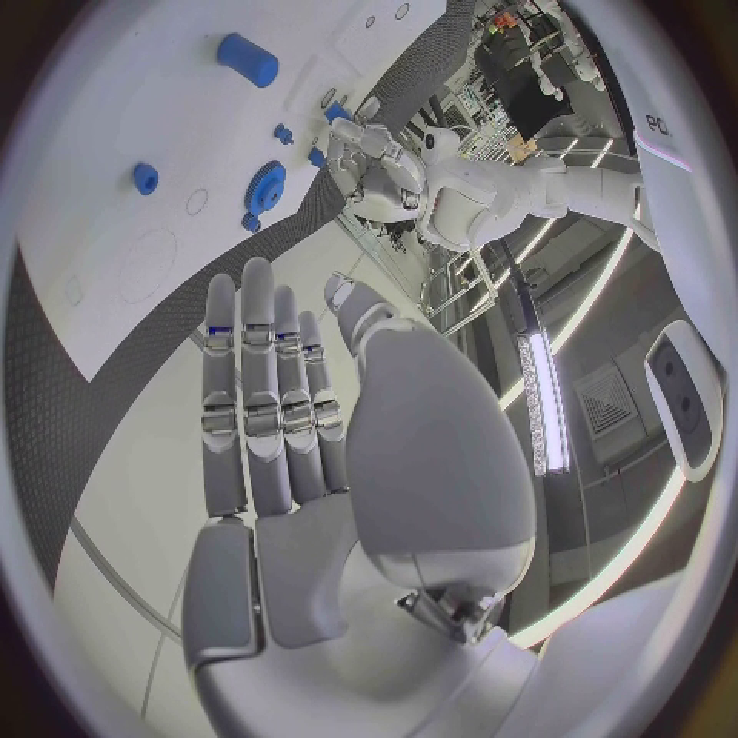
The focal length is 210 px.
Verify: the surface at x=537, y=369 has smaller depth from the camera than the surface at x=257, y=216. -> no
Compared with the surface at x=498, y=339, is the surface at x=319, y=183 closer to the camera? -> yes
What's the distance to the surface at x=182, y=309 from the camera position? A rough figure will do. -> 9 in
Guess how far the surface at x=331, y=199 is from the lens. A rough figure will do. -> 21 in
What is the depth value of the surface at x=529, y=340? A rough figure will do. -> 23 in
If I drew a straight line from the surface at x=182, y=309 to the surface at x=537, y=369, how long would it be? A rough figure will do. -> 35 in
